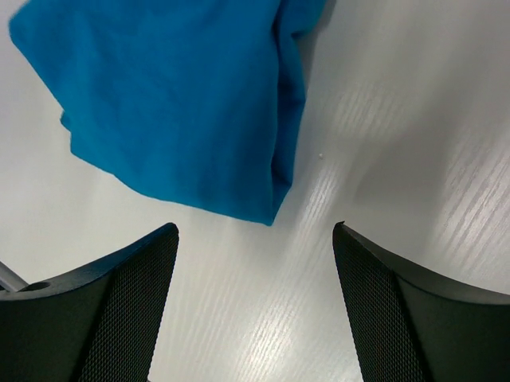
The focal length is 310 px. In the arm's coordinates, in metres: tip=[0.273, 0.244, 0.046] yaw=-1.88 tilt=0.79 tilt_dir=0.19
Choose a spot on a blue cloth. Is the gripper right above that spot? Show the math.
Blue cloth: pixel (179, 93)
Going straight down, the gripper lands at: (271, 217)
Error right in the image ≈ -0.039 m
Error up in the image ≈ 0.064 m
Image right, in the arm's axes = (cos(yaw), sin(yaw)) = (cos(-1.88), sin(-1.88)) = (-0.304, -0.953)
Image up, in the arm's axes = (-sin(yaw), cos(yaw)) = (0.953, -0.304)
Move = error right * image right + error up * image up = -0.039 * (-0.304, -0.953) + 0.064 * (0.953, -0.304) = (0.073, 0.018) m
New position = tip + move = (0.273, 0.244) + (0.073, 0.018) = (0.346, 0.262) m
Distance to move = sqrt(0.073^2 + 0.018^2) = 0.075 m
Lined up (within 0.02 m)? 0.075 >= 0.02, so no
